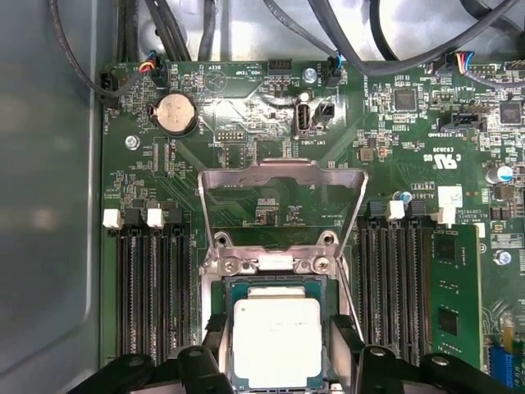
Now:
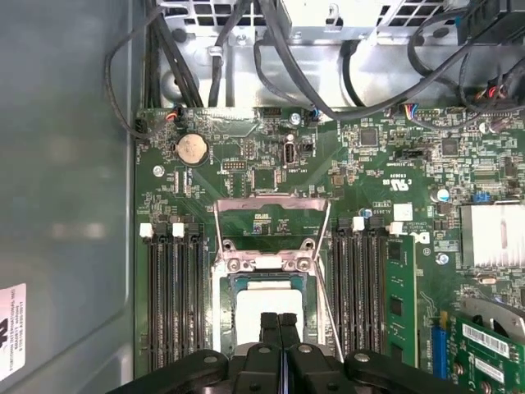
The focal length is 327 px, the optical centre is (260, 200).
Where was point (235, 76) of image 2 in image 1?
[233, 26]
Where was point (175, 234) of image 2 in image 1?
[150, 223]
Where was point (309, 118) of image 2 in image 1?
[329, 73]
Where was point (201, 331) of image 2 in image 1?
hidden
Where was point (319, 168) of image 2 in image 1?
[341, 140]
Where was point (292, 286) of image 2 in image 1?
[306, 294]
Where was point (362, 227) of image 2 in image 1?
[401, 215]
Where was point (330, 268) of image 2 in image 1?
[355, 269]
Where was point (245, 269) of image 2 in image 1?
[245, 271]
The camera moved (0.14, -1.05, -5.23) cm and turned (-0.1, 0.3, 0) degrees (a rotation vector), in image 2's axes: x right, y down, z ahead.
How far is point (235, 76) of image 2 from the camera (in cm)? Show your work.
Match in image 1: (233, 26)
Lens distortion: small
Corrected for the turn = (233, 26) rotated by (0.1, -0.3, 0) degrees = (231, 25)
Shift in y = 25 - 76 = -51 px
Pixels from centre = 25 - 200 = -175 px
Depth = (focal length × move down - pixels from centre × move ahead) / shift = (327 × (-1.05) - (-175) × (-5.23)) / (-51) = (-343.35 - 915.25) / (-51) = -1258.6 / (-51) = 24.7 cm
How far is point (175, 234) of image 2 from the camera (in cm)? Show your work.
Match in image 1: (150, 223)
Lens distortion: small
Corrected for the turn = (150, 223) rotated by (0.1, -0.3, 0) degrees = (148, 222)
Shift in x = 148 - 175 = -27 px
Pixels from centre = 148 - 260 = -112 px
Depth = (focal length × move right - pixels from centre × move ahead) / shift = (327 × 0.14 - (-112) × (-5.23)) / (-27) = (45.78 - 585.76) / (-27) = -539.98 / (-27) = 20.0 cm
